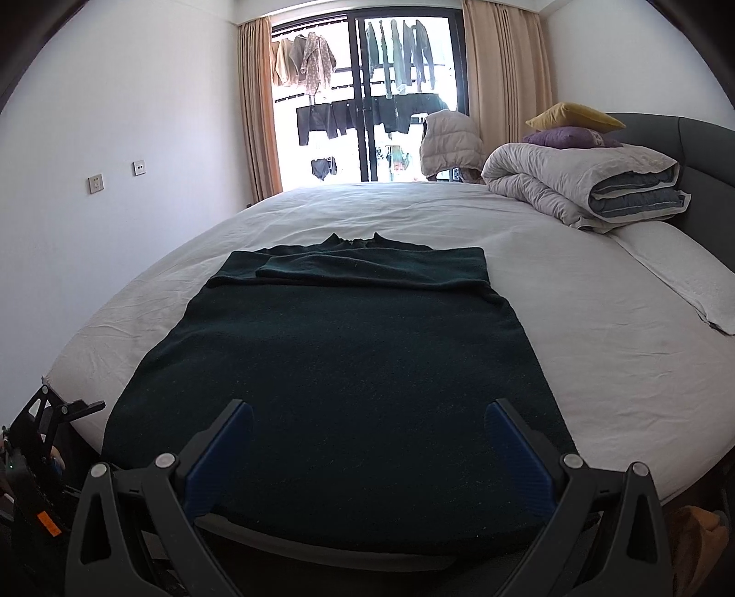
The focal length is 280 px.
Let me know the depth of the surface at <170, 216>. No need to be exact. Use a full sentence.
The surface at <170, 216> lies at roughly 1.4 m from the camera.
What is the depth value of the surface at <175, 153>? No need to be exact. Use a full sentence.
From where the picture was taken, the surface at <175, 153> is about 1.3 m away.
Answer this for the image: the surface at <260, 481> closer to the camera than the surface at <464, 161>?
yes
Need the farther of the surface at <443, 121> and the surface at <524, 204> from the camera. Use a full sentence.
Of the surface at <443, 121> and the surface at <524, 204>, the one sitting further away is the surface at <443, 121>.
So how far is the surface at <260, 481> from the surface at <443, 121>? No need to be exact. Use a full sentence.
The distance separating the surface at <260, 481> and the surface at <443, 121> is roughly 2.4 m.
